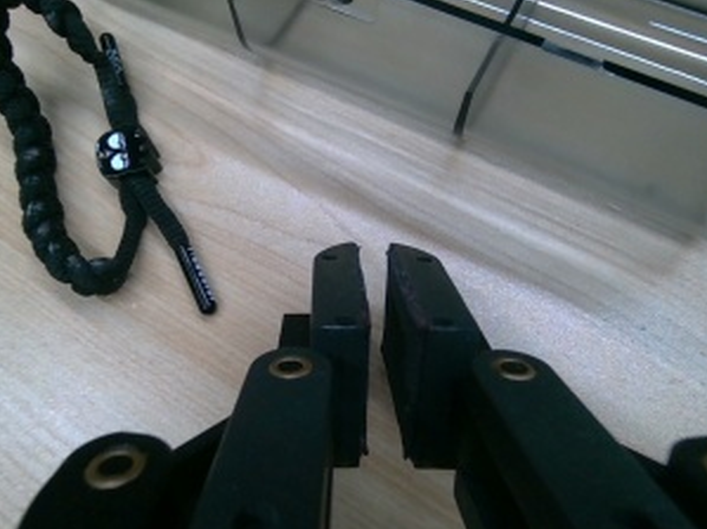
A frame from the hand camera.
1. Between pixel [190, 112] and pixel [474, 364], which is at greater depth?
Pixel [190, 112]
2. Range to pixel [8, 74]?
12.5 centimetres
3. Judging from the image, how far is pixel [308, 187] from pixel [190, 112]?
4.1 centimetres
